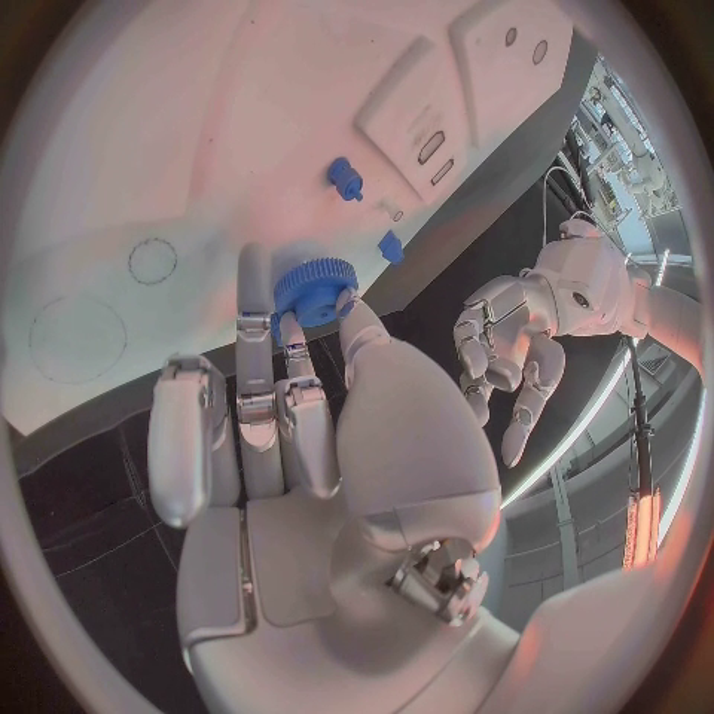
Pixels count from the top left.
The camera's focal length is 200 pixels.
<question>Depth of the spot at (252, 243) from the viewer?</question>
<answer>9.5 cm</answer>
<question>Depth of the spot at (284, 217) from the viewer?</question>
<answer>9.9 cm</answer>
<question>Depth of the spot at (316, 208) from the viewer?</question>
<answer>10.7 cm</answer>
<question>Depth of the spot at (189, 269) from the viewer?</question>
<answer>8.0 cm</answer>
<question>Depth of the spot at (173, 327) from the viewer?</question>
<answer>9.8 cm</answer>
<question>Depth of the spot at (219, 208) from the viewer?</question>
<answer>6.8 cm</answer>
